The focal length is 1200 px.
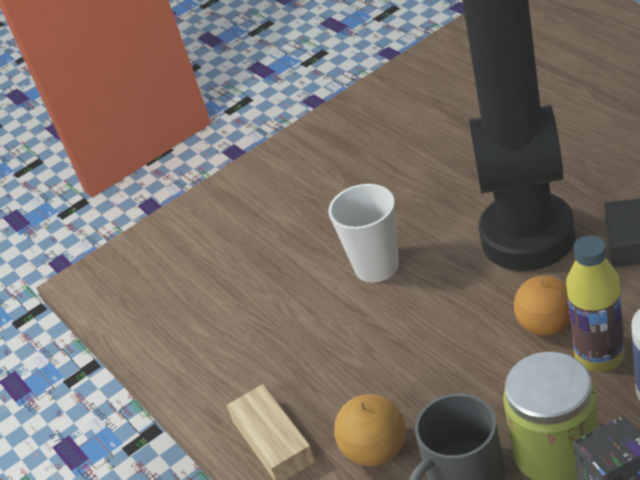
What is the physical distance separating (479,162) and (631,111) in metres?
0.358

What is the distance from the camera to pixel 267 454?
48.65 inches

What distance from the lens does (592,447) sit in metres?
0.953

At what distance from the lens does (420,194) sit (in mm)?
1528

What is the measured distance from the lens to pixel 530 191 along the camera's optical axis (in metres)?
1.334

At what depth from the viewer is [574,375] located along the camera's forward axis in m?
1.123

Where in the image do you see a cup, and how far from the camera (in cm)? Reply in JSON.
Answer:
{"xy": [371, 240], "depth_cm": 137.2}

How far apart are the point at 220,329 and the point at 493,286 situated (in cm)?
32.5

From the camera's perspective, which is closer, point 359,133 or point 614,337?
point 614,337

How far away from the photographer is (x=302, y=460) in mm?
1239

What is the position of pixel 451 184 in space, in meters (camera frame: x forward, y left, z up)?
(1.529, -0.167, 0.071)

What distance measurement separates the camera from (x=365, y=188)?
4.629 ft

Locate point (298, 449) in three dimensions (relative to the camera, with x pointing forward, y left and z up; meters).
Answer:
(1.232, 0.022, -0.215)

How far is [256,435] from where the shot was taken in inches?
49.51

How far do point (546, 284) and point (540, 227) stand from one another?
4.31 inches

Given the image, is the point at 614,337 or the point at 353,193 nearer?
the point at 614,337

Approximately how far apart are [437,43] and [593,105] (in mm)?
287

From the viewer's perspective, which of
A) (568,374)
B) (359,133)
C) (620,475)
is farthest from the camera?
(359,133)

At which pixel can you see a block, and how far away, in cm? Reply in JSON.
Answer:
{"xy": [270, 433], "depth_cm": 125.5}
